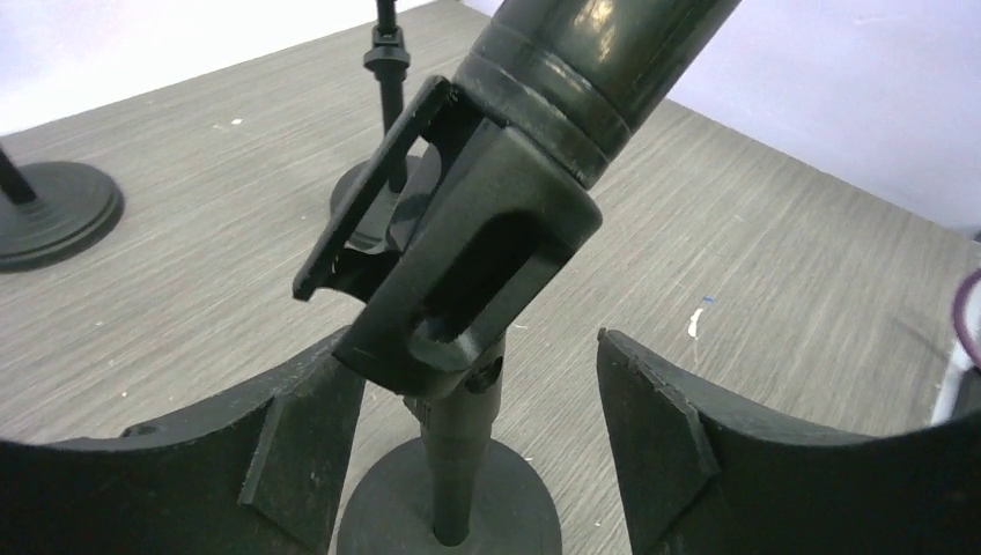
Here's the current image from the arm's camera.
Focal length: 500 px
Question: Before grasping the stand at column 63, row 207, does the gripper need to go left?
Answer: yes

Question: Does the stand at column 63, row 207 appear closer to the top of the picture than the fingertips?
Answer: yes

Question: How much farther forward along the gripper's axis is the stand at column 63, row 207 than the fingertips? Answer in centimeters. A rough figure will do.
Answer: 19 cm

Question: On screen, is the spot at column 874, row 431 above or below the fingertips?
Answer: below

